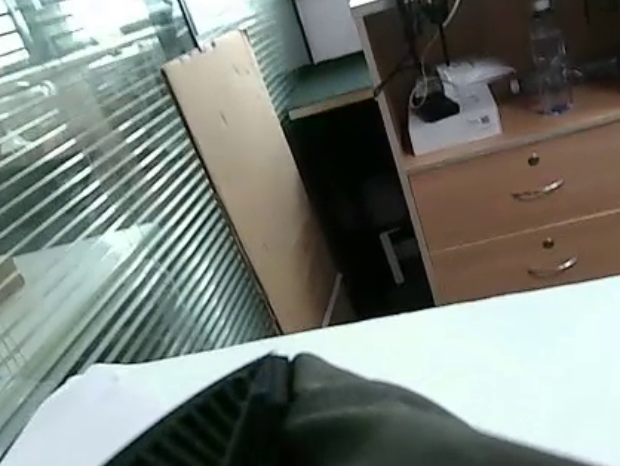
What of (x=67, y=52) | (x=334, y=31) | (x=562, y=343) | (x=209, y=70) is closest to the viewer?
(x=562, y=343)

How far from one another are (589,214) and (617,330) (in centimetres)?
93.2

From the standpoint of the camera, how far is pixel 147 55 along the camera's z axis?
122.5cm

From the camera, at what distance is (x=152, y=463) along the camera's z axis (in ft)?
0.311

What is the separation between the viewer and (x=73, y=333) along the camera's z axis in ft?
2.907

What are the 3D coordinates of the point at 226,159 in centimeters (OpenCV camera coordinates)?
(-17.2, -15.0, 138.8)

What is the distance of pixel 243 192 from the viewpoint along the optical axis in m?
1.425

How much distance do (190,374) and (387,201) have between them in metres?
1.482

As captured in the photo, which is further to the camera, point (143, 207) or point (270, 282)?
point (270, 282)

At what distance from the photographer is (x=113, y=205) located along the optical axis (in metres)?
1.030

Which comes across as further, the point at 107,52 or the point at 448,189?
the point at 448,189

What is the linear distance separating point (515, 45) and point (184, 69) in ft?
2.497

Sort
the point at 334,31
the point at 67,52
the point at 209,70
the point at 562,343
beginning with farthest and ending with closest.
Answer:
the point at 334,31
the point at 209,70
the point at 67,52
the point at 562,343

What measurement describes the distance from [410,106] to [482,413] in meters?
1.123

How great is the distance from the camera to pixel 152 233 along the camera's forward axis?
1.108m

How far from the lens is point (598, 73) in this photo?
151.4 centimetres

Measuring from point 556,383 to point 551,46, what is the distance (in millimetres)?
1101

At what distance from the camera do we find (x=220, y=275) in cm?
128.5

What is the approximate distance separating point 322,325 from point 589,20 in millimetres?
925

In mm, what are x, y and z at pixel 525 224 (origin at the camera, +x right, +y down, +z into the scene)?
(466, -17, 1439)

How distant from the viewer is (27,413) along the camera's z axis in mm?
783

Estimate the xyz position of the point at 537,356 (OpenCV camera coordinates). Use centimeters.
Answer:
(18.9, 10.3, 54.8)

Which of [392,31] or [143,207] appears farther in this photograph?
[392,31]
